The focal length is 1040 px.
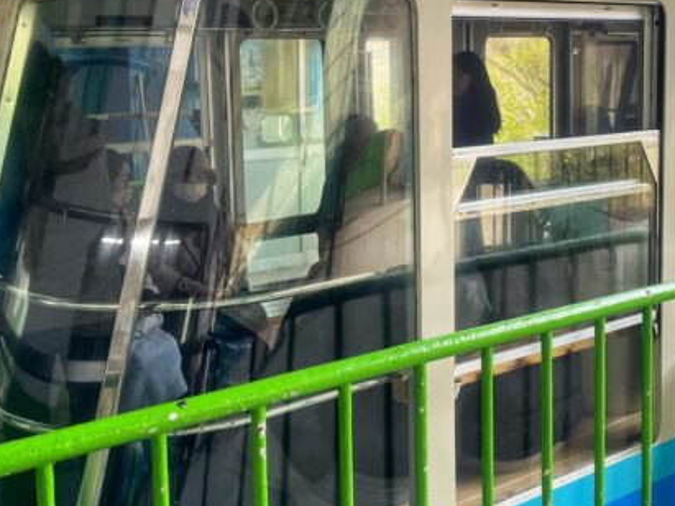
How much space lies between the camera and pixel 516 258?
8.37 ft

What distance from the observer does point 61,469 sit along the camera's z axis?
209cm

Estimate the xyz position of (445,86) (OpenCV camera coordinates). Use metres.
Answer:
(0.23, -0.36, 2.24)

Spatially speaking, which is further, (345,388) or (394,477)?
(394,477)

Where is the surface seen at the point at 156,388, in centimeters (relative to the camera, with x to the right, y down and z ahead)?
(-34, 25, 204)

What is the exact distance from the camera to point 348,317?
7.47 ft

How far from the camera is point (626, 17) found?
2586 mm

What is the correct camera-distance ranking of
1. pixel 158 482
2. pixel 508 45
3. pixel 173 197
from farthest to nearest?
1. pixel 508 45
2. pixel 173 197
3. pixel 158 482

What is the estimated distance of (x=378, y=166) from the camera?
7.33ft

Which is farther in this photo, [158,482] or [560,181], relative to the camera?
[560,181]

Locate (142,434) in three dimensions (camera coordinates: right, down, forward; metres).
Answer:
(-0.29, 0.27, 1.62)

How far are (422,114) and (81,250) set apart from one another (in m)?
0.75

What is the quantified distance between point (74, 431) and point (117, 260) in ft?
1.82

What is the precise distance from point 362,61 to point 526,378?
949 millimetres

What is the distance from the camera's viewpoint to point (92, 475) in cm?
201

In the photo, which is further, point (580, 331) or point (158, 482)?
point (580, 331)

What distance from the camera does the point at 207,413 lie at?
5.46 feet

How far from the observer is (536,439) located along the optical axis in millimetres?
2658

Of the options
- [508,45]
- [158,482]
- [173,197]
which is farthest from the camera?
[508,45]

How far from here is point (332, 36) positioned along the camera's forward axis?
2.14 metres

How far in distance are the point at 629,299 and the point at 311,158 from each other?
0.76 m

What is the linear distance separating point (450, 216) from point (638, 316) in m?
0.78

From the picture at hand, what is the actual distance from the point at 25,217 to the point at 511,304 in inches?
45.3
